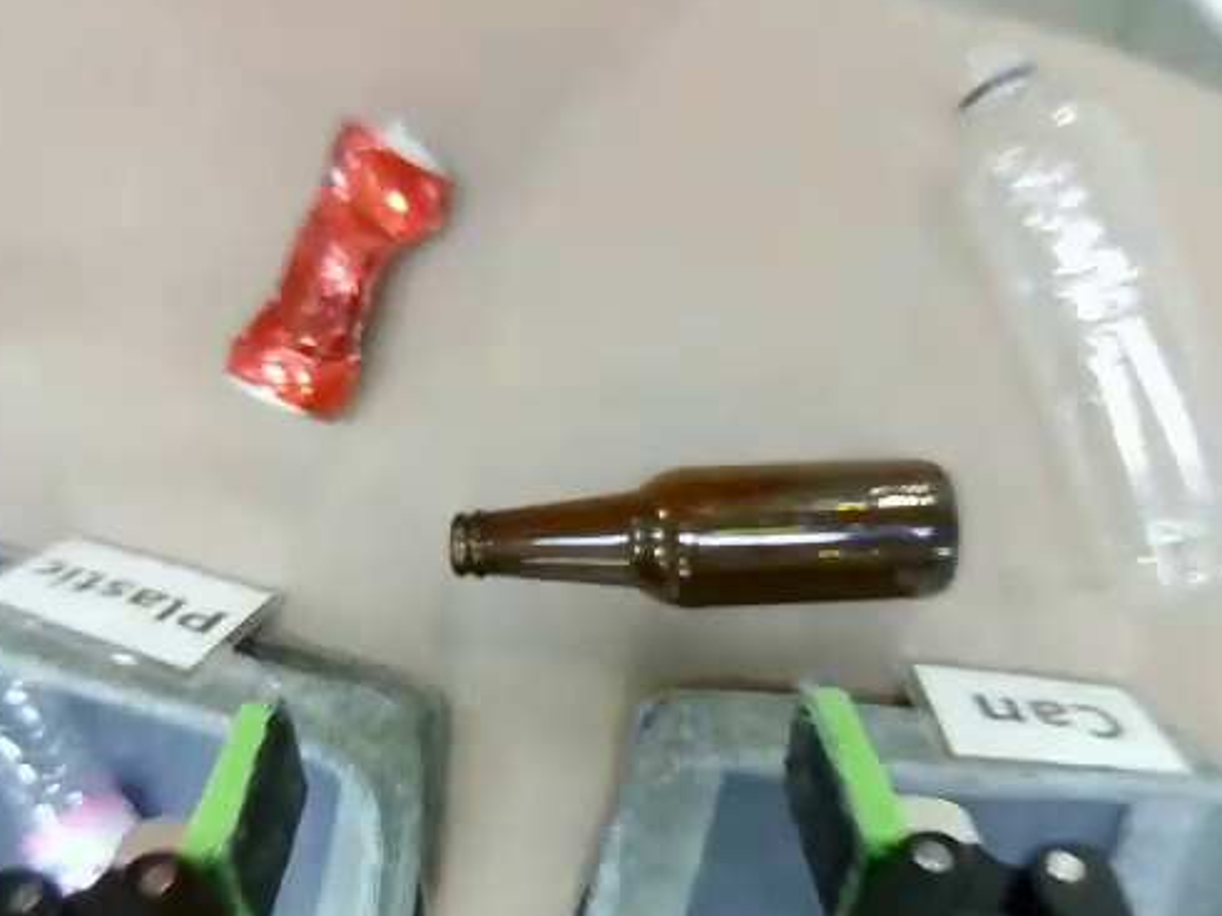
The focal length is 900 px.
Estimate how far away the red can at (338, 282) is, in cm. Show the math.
True size ≈ 12.2 cm
Opposite edges: (278, 404), (411, 137)
Apparent size = √((411 − 278)² + (404 − 137)²) = 298 px
Distance from the camera = focal length × true size / apparent size = 900 × 12.2 / 298 = 36.8 cm
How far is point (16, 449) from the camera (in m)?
0.411
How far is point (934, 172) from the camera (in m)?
0.357
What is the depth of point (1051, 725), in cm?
29.9
